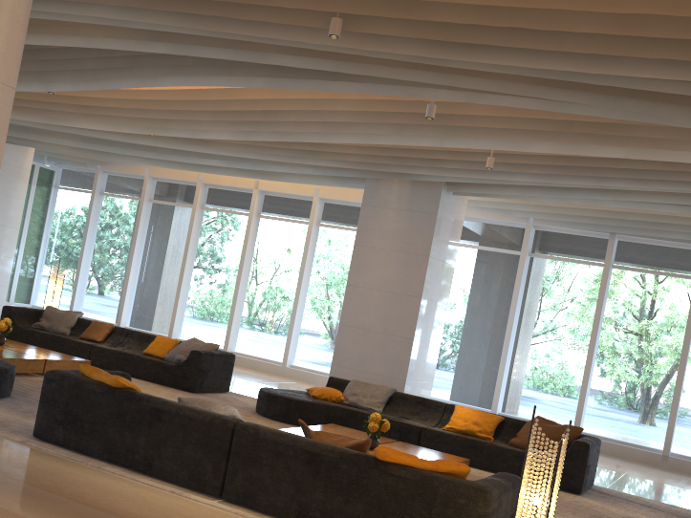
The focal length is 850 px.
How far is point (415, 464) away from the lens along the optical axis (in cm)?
543

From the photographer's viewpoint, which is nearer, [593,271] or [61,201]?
[593,271]

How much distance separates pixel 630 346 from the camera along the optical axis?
13.7 m

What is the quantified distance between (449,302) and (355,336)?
2.84 m

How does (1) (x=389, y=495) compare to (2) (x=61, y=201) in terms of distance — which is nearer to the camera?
(1) (x=389, y=495)

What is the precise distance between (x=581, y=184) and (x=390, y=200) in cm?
330

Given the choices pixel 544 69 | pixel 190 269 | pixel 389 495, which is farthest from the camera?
pixel 190 269

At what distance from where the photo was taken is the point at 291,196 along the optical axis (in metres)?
16.7

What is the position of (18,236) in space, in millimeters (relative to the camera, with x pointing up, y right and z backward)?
(490, -7150, -18421)

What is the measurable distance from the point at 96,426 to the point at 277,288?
33.5 feet

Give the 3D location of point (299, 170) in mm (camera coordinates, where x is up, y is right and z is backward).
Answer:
(1412, -737, -13649)

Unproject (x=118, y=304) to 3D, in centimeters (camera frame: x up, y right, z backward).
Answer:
(-98, -491, -1822)

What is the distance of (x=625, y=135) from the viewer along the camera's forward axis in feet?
27.4

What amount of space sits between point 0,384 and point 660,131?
6.79m

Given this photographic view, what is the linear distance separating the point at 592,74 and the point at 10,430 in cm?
539

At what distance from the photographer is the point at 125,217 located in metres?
18.4

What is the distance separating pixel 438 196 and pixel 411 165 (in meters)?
1.06

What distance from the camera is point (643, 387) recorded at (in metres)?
13.6

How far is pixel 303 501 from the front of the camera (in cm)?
564

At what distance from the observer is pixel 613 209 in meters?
13.1

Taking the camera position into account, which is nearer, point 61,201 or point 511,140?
point 511,140

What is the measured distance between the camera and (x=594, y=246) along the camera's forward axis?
46.5 feet

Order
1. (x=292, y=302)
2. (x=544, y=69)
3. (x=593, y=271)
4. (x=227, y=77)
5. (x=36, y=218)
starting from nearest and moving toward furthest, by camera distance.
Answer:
1. (x=544, y=69)
2. (x=227, y=77)
3. (x=593, y=271)
4. (x=292, y=302)
5. (x=36, y=218)
